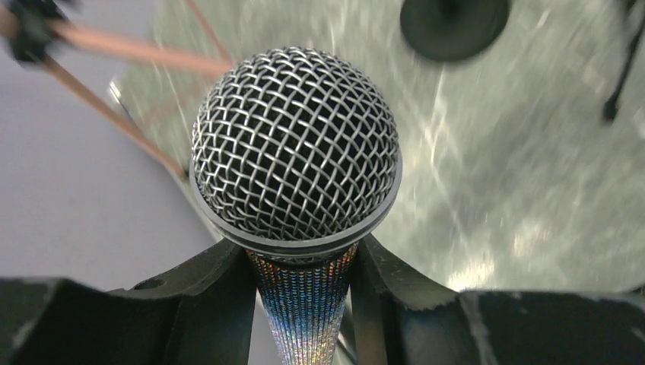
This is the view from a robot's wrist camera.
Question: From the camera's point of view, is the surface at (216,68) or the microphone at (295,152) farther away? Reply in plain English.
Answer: Of the microphone at (295,152) and the surface at (216,68), the more distant from the viewpoint is the surface at (216,68).

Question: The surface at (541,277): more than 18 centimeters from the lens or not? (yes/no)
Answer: yes

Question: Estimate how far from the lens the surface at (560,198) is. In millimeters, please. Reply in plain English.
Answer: In this image, the depth of the surface at (560,198) is roughly 332 millimeters.

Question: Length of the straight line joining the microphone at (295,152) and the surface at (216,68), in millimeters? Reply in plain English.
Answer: The vector from the microphone at (295,152) to the surface at (216,68) has a length of 269 millimeters.

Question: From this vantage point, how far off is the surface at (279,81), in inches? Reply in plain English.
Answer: The estimated depth of the surface at (279,81) from the camera is 2.9 inches.

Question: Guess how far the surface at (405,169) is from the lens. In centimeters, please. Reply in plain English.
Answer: In camera coordinates, the surface at (405,169) has a depth of 39.8 centimeters.

